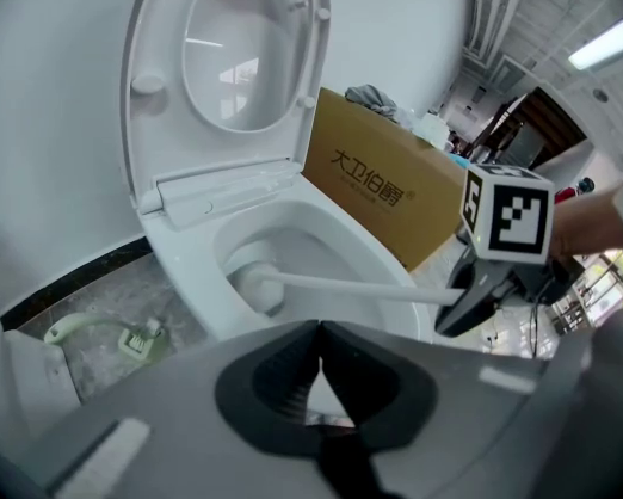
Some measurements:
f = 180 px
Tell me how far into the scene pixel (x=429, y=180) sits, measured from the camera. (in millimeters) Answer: Close to 538 mm.
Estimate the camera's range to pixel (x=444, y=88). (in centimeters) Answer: I'd say 200.3 cm.
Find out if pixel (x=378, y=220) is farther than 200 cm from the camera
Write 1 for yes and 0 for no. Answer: 0
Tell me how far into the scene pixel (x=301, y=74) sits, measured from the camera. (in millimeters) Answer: I'd estimate 263 mm.
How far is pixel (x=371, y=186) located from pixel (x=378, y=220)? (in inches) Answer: My estimate is 5.8 in.
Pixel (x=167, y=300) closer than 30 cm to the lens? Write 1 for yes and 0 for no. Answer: 0
